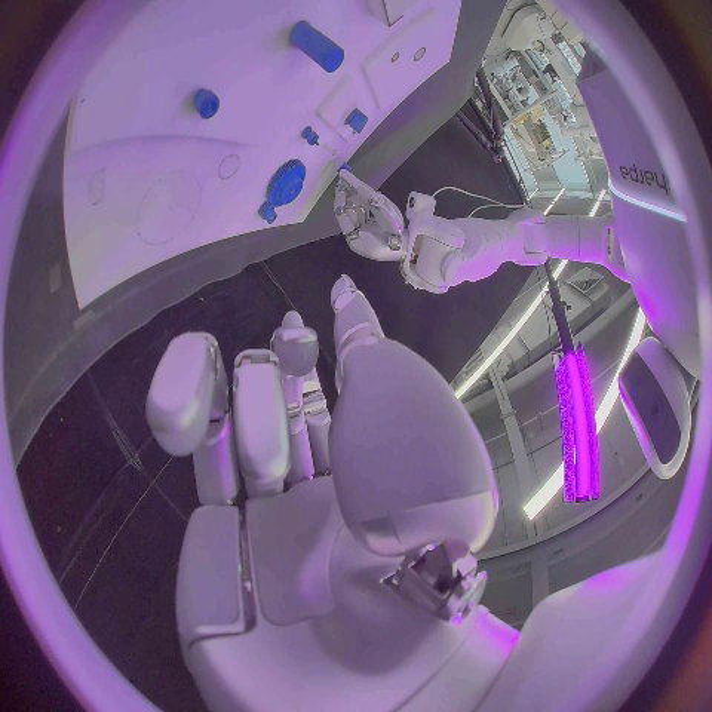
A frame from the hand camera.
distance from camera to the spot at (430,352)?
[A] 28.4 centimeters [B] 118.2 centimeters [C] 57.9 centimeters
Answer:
B
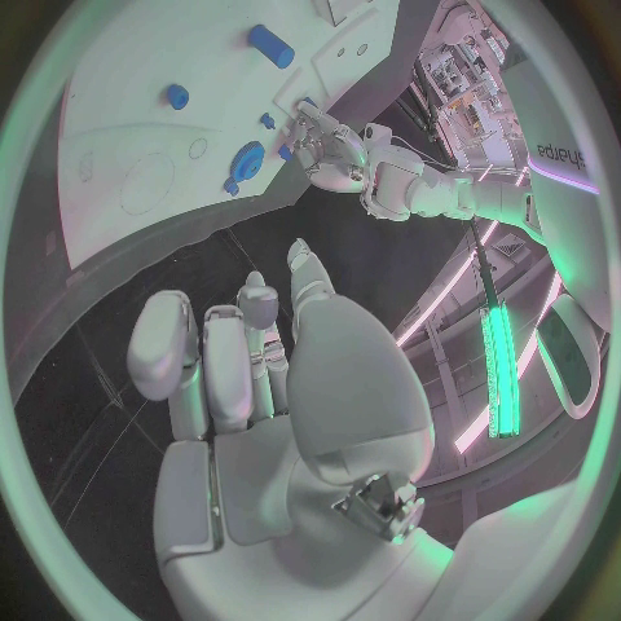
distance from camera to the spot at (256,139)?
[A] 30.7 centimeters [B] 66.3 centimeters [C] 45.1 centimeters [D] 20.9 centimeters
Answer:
D
